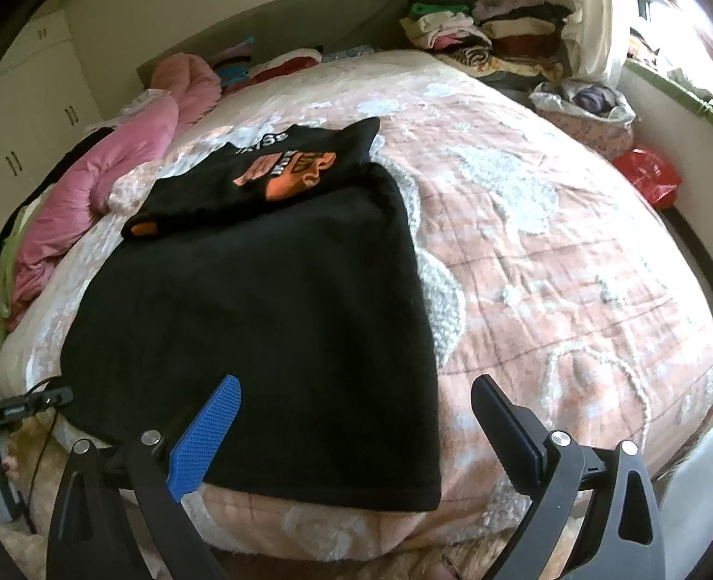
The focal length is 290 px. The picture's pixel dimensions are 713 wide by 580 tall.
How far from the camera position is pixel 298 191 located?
270 mm

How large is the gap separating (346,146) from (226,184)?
154 mm

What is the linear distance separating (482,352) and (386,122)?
38.8 centimetres

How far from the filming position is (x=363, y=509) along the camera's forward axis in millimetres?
113

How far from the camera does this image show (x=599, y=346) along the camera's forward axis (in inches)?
5.13

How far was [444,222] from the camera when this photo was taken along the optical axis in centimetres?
21.7

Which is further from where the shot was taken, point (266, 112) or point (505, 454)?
point (266, 112)

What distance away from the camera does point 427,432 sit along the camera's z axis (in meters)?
0.124

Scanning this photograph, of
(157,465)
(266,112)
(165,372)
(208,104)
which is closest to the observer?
(157,465)

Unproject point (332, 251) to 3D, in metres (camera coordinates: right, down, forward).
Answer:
(-0.018, -0.028, 0.209)

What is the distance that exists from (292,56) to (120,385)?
1936 mm

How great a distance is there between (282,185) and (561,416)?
0.999ft

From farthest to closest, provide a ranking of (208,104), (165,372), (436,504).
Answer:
(208,104) > (165,372) > (436,504)

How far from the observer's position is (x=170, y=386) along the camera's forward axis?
17.1 centimetres

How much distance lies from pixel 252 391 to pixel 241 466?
48mm

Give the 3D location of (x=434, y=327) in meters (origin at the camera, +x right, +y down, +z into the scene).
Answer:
(0.046, 0.022, 0.163)

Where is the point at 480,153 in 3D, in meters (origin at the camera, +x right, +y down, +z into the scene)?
(0.147, -0.162, 0.291)

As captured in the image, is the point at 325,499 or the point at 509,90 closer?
the point at 325,499

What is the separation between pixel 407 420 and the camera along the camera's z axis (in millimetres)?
130

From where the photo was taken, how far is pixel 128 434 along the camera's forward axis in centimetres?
15.1

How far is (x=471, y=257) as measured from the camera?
193mm

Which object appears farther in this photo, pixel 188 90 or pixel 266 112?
pixel 188 90

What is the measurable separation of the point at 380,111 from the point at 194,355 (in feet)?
1.582
